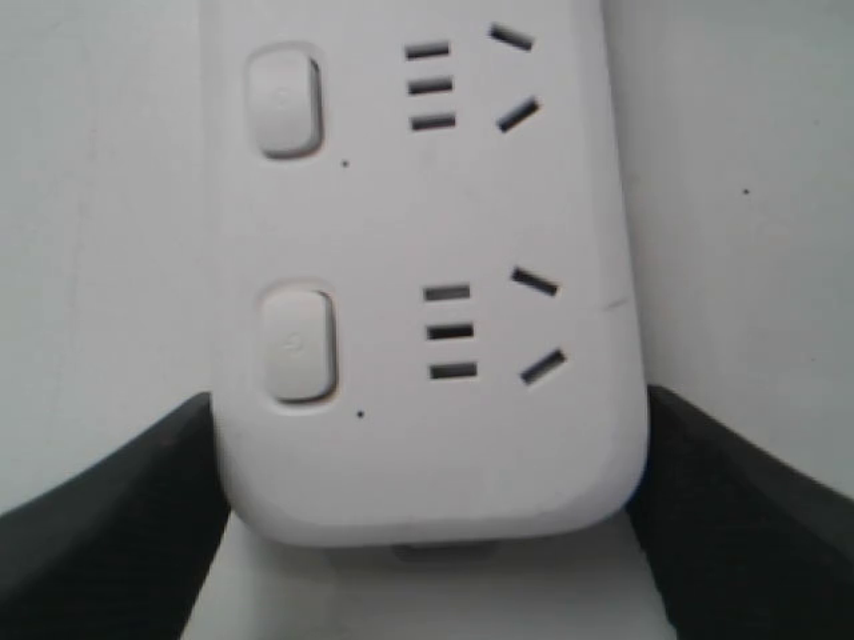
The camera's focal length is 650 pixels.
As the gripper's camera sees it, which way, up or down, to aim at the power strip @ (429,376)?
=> up
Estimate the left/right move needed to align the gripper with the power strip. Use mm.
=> left 1
